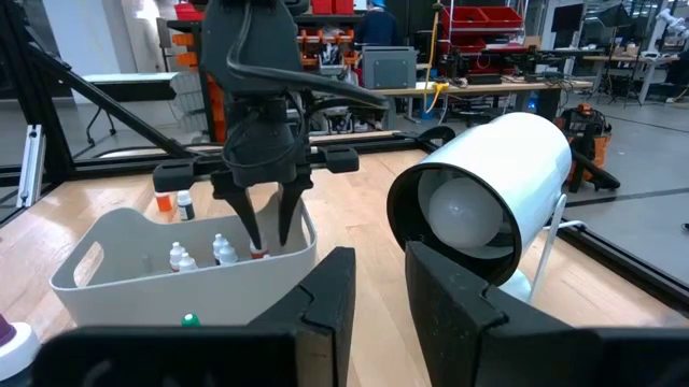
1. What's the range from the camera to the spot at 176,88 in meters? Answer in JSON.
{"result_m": 2.31}
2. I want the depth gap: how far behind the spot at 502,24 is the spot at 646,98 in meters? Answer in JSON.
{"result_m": 1.22}
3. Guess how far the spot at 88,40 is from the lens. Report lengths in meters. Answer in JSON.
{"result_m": 3.59}
